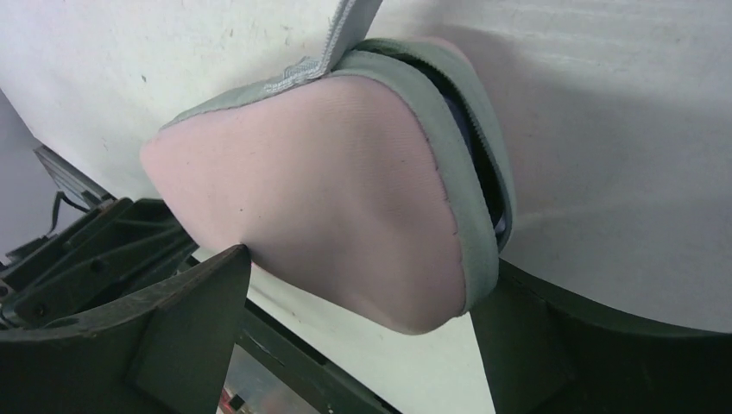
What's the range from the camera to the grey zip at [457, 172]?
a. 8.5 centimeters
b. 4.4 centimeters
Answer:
a. 8.5 centimeters
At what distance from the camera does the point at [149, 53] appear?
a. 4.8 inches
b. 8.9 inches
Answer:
b. 8.9 inches
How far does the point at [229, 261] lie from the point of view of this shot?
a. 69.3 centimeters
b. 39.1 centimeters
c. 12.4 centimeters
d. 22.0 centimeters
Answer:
c. 12.4 centimeters
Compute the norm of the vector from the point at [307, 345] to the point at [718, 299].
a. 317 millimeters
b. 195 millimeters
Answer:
a. 317 millimeters
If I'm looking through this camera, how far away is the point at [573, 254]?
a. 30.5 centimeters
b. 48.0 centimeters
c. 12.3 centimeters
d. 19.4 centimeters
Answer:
c. 12.3 centimeters
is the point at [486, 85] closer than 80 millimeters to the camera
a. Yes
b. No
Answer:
b. No
